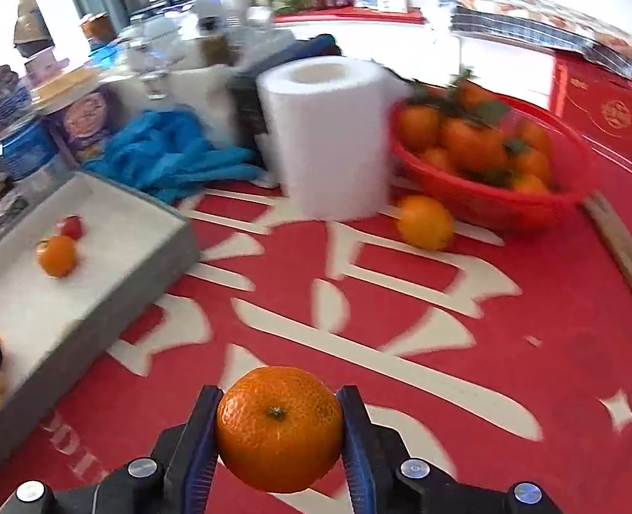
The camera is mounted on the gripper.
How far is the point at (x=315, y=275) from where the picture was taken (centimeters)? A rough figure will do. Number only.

24

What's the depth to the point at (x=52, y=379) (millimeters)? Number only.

181

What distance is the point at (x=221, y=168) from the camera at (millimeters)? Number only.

311

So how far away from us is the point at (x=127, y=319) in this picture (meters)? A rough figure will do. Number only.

0.22

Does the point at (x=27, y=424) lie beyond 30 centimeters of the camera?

No.

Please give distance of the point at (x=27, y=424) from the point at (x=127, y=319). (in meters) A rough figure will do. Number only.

0.10

